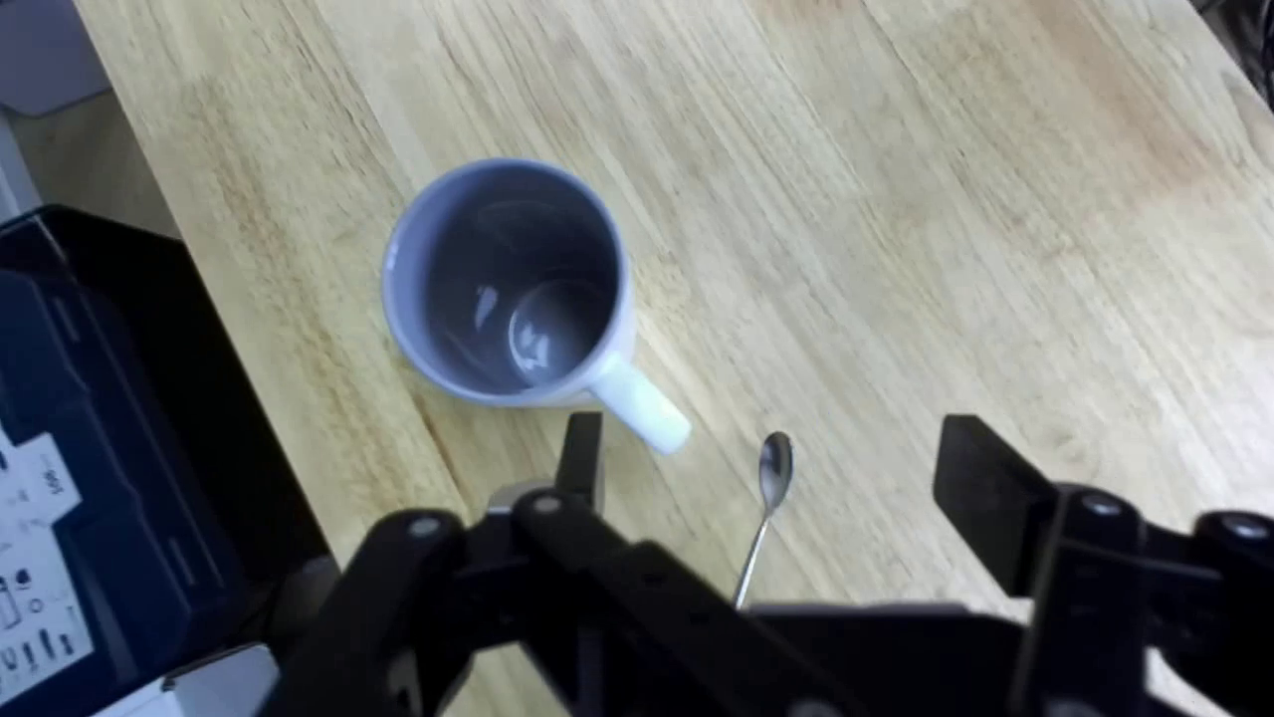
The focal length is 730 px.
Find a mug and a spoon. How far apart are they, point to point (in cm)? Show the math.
Mug: pixel (506, 290), depth: about 34.6 cm
Spoon: pixel (776, 449), depth: about 35.6 cm
Difference across the image: about 15.1 cm
Depth difference = 35.6 - 34.6 = 1.0 cm
Total distance = sqrt(difference across the image^2 + depth difference^2) = sqrt(15.1^2 + 1.0^2) = 15.1 cm
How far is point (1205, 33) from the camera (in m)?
0.368
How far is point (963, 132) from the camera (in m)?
0.370
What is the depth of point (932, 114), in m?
0.372
